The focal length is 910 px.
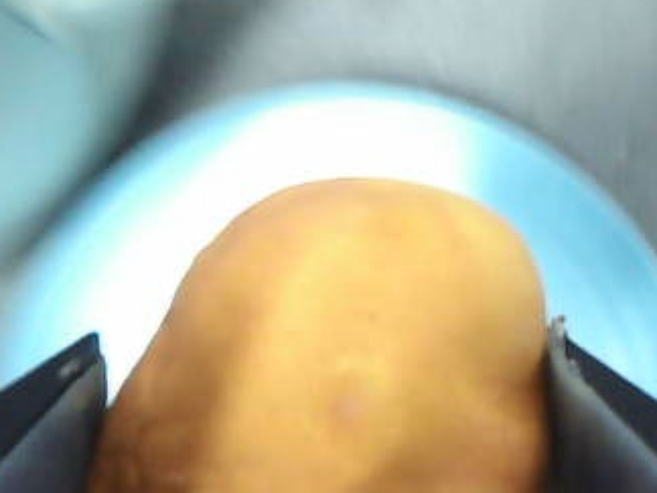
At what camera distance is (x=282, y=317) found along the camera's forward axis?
10.8cm

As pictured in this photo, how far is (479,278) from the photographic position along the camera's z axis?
118mm

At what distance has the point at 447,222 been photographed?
0.122m

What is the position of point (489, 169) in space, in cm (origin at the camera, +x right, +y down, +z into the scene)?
(4.9, -2.4, 27.8)

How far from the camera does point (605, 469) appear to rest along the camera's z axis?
0.108m

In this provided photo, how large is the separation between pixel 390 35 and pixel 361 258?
0.198 m

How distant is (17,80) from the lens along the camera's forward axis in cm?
20.9

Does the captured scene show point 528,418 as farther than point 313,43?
No

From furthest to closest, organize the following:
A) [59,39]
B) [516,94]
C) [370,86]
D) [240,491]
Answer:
[516,94], [370,86], [59,39], [240,491]

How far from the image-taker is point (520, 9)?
0.299 metres

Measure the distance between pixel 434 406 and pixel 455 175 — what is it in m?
0.181

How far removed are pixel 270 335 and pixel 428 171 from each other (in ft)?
0.597

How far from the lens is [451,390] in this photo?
0.109m

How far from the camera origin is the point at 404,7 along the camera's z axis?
299 mm

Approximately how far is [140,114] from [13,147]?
7.2 cm

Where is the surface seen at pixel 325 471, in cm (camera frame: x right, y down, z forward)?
(0.0, 2.4, 10.0)

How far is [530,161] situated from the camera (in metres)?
0.272

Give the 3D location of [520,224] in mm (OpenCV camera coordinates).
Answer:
(59, -7, 281)

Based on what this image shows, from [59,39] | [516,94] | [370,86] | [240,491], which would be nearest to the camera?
[240,491]

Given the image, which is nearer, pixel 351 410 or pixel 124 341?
pixel 351 410

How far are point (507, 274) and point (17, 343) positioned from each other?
0.180 metres

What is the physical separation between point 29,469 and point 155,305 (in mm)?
179
